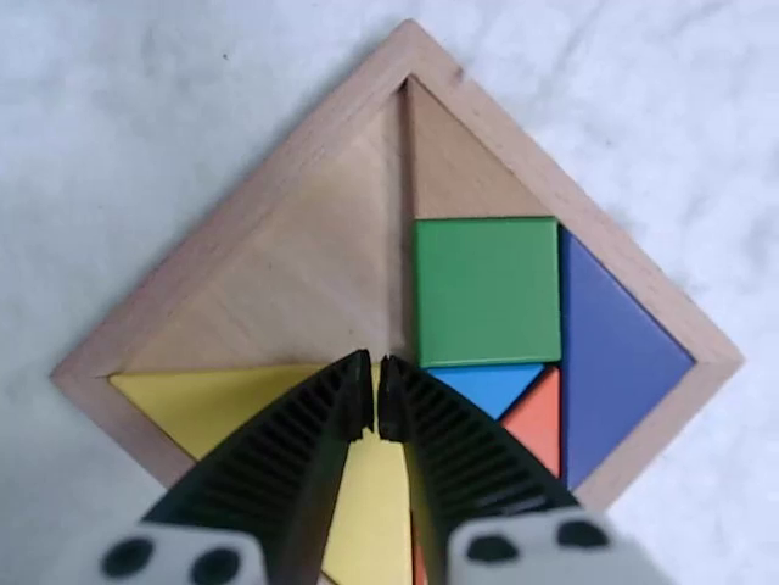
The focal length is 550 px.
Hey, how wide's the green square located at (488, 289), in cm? My estimate is 3.4 centimetres.
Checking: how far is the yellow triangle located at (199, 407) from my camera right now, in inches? 5.2 inches, roughly.
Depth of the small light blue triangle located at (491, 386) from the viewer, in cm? 13.3 centimetres.
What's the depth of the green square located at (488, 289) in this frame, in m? About 0.132 metres from the camera.
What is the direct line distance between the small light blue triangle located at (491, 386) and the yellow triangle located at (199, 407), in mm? It's about 70 millimetres.
